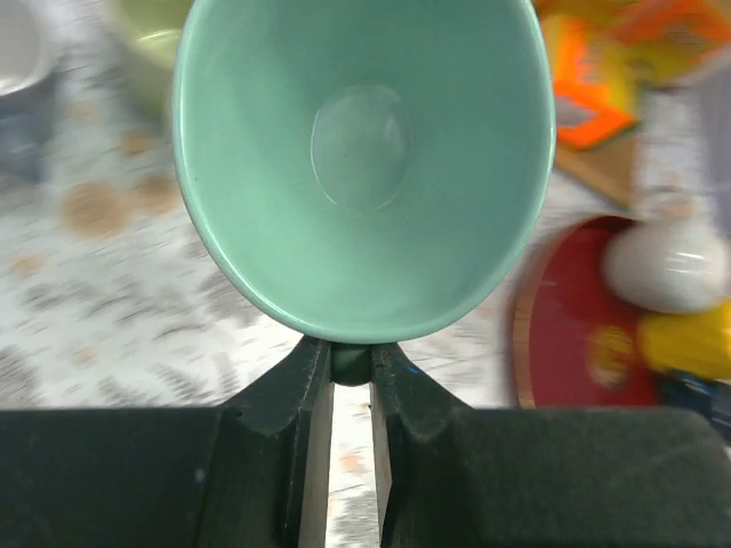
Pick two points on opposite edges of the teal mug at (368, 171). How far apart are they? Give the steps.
Actual size ≈ 8.4 cm
Edges: (178, 171), (548, 171)
Size in pixels = 548 − 178 = 370 px
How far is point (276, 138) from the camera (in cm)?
13.1
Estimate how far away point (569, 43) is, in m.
0.398
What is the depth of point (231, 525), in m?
0.042
